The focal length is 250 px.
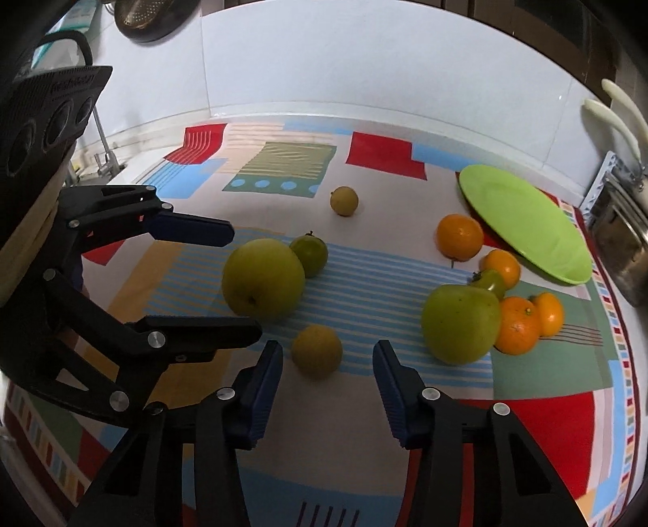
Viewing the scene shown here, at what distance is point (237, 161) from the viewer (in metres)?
0.298

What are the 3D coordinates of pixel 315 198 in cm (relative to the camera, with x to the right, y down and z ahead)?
(-1.2, -8.1, 24.0)

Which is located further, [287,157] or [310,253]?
[287,157]

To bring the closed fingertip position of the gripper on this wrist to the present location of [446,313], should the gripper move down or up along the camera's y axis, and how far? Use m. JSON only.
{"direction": "up", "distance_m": 0.018}

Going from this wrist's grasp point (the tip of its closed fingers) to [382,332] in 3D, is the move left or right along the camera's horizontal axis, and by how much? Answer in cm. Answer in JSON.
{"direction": "right", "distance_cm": 3.3}

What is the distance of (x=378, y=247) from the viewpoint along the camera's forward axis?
0.199 meters

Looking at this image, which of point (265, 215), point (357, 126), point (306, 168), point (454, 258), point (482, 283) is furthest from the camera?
point (357, 126)

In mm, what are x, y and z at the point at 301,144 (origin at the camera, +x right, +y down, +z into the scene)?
(-37, -190, 317)

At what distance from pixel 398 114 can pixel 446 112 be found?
75mm

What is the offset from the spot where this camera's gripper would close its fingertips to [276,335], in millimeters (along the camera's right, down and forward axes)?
(-33, -2, 20)

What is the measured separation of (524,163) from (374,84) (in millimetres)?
272

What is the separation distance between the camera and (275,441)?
108 millimetres

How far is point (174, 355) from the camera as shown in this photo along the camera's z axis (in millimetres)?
75

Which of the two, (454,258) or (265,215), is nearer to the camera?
(454,258)

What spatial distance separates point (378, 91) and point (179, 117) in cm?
36.1

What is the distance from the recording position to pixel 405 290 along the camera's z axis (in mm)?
173

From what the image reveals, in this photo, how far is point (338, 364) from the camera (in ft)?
0.415

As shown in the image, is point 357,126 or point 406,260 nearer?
point 406,260

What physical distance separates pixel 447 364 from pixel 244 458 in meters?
0.131

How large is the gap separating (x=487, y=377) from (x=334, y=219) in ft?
0.587

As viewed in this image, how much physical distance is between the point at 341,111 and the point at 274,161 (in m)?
0.132

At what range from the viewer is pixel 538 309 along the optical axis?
14.2 centimetres

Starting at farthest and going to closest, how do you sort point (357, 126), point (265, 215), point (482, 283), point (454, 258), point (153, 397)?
point (357, 126)
point (265, 215)
point (454, 258)
point (482, 283)
point (153, 397)

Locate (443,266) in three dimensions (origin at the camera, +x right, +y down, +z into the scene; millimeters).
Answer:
(95, -10, 190)

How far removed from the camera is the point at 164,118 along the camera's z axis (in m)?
0.338

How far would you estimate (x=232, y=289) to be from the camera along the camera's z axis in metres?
0.130

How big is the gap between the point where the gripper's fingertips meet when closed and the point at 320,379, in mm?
21
